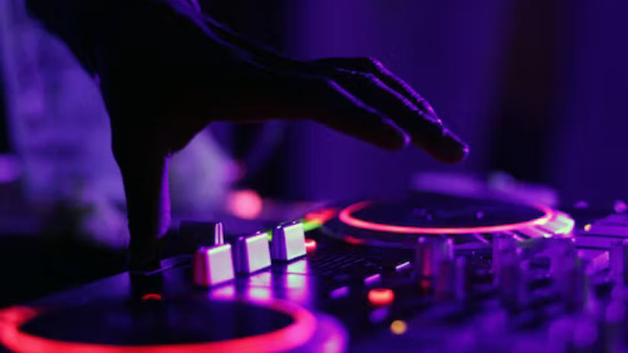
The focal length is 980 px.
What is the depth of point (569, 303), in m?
0.475
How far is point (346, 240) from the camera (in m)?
0.642
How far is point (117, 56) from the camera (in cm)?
57.5
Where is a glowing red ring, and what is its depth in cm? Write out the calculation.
Pixel: (434, 230)
Opposite edges: (338, 218), (547, 221)
Size in pixels = sqrt((547 - 338)^2 + (221 - 218)^2) = 209 px
Real size ≈ 14.0 cm
Depth = focal length * real size / size in pixels = 980 * 14.0 / 209 = 65.6 cm
